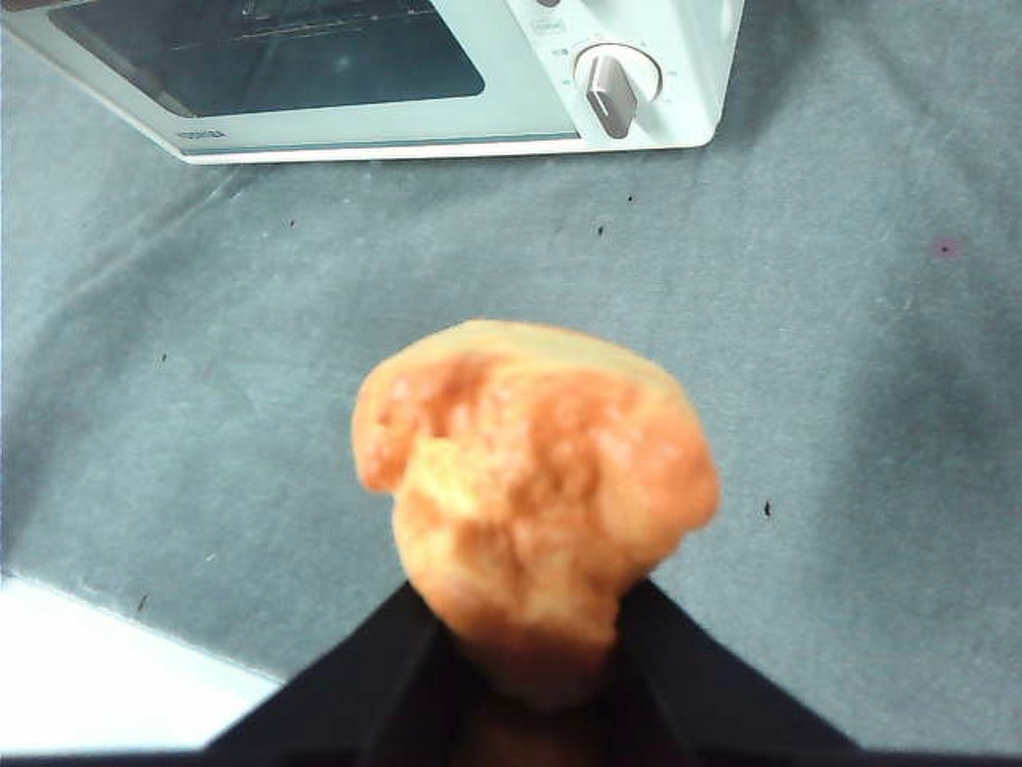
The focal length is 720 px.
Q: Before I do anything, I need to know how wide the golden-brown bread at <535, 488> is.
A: Roughly 43 mm
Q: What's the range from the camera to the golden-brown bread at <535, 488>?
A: Roughly 83 mm
